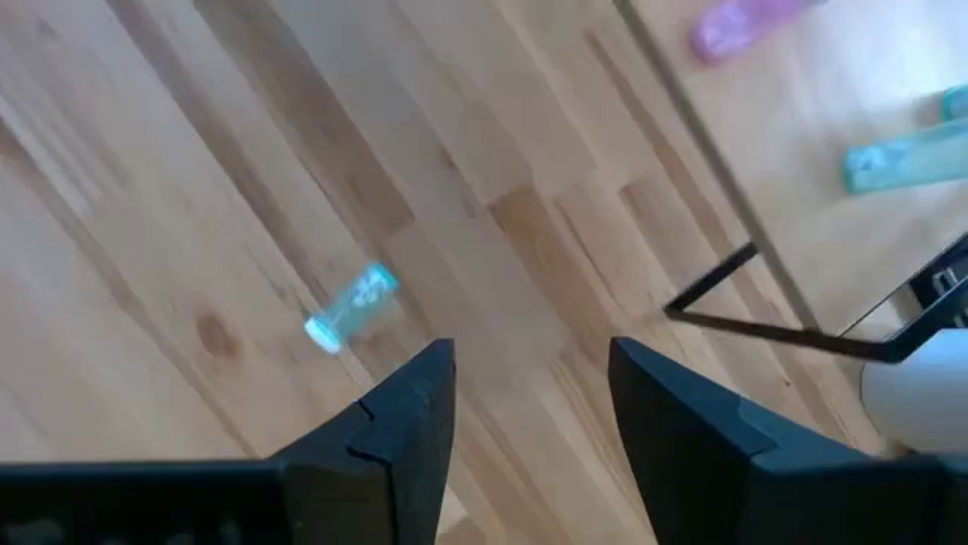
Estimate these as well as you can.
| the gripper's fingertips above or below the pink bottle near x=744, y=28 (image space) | below |
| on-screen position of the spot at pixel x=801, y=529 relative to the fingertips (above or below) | below |
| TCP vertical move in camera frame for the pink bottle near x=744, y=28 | up |
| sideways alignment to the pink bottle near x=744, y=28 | right by 96 millimeters |
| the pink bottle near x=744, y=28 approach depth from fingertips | 136 millimeters |
